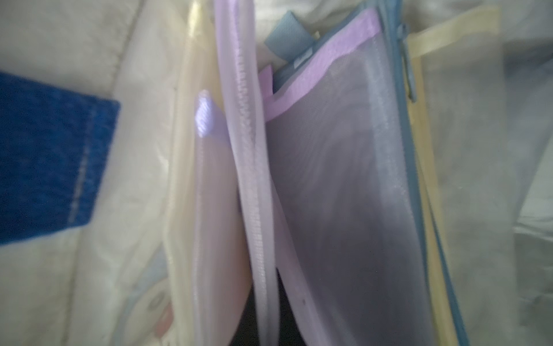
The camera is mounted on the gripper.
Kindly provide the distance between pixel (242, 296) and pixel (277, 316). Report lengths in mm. 42 mm
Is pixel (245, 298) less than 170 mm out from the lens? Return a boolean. True
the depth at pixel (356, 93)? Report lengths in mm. 97 mm
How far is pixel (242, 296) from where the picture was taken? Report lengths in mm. 100 mm
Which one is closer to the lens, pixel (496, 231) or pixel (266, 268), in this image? Pixel (266, 268)
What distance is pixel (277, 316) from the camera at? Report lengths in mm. 65 mm
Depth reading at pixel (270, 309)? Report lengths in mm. 68 mm
